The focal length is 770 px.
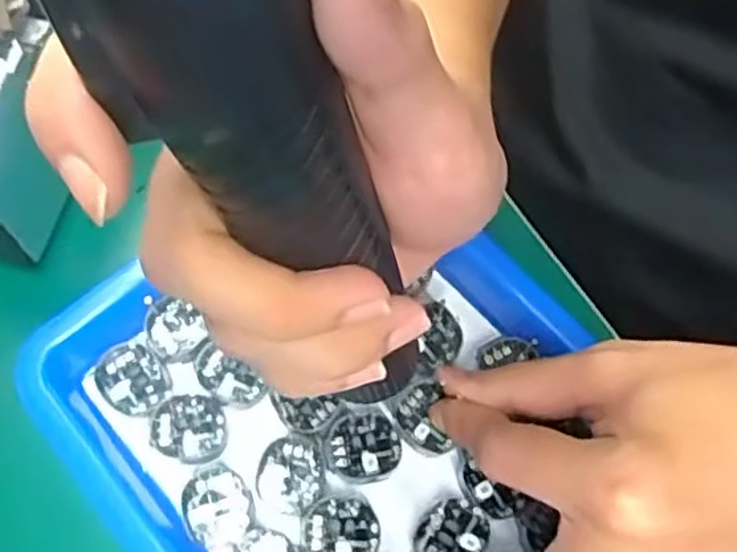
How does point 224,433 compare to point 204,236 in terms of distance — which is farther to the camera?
point 224,433

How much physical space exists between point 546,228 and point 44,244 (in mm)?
210

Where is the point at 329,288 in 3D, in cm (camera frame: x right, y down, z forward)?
(-0.9, 0.3, 17.1)

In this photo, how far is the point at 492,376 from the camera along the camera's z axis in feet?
0.887

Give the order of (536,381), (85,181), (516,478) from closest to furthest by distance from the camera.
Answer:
(85,181) < (516,478) < (536,381)

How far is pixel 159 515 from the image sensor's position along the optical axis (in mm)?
287

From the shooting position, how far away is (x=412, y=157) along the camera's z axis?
16.8 centimetres

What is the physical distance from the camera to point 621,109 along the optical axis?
0.909ft

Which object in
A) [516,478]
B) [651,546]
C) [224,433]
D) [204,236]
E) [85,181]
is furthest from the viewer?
[224,433]

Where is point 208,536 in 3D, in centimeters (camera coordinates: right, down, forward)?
(-5.7, 9.2, 27.3)

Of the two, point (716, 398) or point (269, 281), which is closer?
point (269, 281)

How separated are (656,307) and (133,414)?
20.5cm

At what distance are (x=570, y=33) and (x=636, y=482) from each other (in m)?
0.168

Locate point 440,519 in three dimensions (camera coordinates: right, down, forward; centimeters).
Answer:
(2.5, 8.5, 26.9)

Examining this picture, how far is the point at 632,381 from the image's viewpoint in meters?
0.238

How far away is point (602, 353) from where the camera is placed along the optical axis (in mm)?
251

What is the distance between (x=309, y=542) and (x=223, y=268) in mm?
144

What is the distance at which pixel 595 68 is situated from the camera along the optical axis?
279 millimetres

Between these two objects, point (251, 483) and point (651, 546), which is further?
point (251, 483)

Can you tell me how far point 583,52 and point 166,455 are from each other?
21.4 centimetres

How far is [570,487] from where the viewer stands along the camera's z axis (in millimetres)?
216

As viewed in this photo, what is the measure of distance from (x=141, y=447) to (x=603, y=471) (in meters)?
0.168

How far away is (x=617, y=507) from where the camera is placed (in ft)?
0.665
